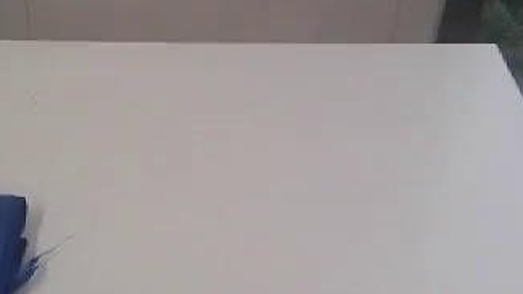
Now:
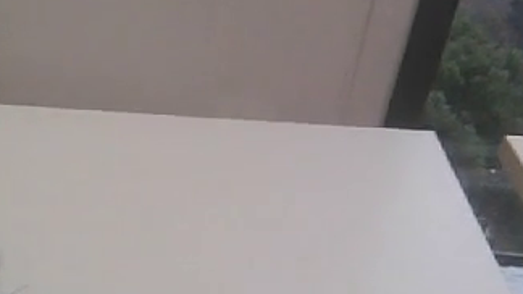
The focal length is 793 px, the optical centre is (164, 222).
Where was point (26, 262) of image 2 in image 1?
[69, 212]
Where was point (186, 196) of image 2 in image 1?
[231, 131]
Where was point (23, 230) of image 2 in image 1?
[63, 177]
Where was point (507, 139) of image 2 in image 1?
out of view
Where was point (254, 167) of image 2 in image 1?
[301, 95]
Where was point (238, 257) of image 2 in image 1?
[288, 196]
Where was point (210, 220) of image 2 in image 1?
[257, 157]
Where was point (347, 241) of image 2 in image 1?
[404, 172]
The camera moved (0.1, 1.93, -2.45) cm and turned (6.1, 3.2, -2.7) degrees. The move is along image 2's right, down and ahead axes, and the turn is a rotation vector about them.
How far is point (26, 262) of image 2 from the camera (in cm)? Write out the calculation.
In image 1: (69, 212)
Lens distortion: small
With the camera's turn undone = (69, 212) rotated by (-6.1, -3.2, 2.7) degrees = (22, 291)
Parallax in y = 291 - 262 = 29 px
Pixels from centre = 291 - 222 = 69 px
Depth = (focal length * move down - pixels from centre * move ahead) / parallax = (793 * 1.93 - 69 * (-2.45)) / 29 = (1530.49 - (-169.05)) / 29 = 1699.54 / 29 = 58.6 cm
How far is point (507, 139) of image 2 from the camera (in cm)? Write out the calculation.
In image 1: out of view, so can't triangulate
Estimated depth: about 78.9 cm
